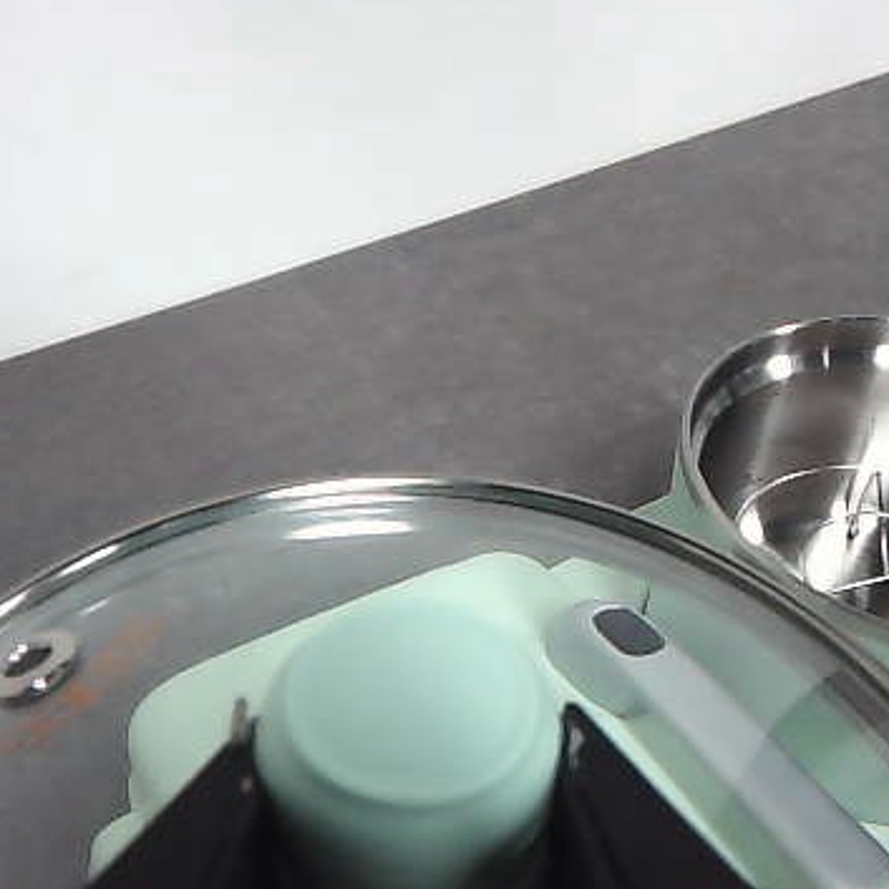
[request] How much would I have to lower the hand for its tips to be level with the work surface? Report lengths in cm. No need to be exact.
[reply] I'd estimate 29 centimeters.
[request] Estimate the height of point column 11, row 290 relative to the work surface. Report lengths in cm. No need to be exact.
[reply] It's 4 centimeters up.
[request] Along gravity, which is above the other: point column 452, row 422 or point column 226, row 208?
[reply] Point column 226, row 208 is higher.
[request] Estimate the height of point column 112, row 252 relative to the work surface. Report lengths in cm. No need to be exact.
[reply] It's 4 centimeters up.
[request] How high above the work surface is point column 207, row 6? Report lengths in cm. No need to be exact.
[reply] It's 16 centimeters up.
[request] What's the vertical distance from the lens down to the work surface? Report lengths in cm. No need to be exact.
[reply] It's 39 centimeters up.
